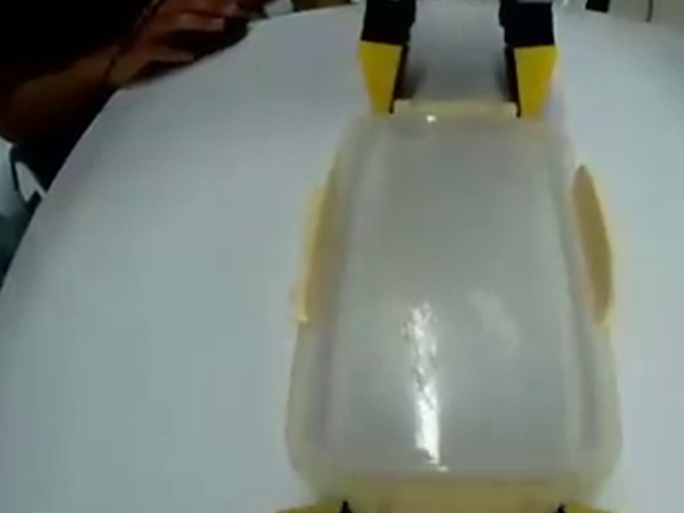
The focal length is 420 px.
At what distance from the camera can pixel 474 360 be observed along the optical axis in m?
0.131

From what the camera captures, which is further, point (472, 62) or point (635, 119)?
point (472, 62)

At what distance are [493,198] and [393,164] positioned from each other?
49 millimetres

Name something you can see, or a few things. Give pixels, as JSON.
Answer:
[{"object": "clear plastic food container", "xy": [448, 318]}]

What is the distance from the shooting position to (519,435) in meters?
0.113

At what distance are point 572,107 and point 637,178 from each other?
0.207 ft

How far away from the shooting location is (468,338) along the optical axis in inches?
5.34

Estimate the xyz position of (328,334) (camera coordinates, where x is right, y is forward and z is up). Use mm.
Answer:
(-5, 149, -28)

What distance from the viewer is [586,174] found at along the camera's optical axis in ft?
0.561

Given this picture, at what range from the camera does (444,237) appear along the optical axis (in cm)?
16.2

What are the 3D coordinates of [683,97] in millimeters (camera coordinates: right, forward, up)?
(222, 204, 125)

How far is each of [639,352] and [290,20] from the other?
0.382 m

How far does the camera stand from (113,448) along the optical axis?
146 mm

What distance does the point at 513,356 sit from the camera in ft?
0.421

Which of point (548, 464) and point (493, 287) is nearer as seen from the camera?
point (548, 464)

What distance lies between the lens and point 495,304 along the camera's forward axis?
0.140 meters

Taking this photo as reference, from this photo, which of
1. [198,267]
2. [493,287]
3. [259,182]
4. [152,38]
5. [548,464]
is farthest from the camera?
[152,38]

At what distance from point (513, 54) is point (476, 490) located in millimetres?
180
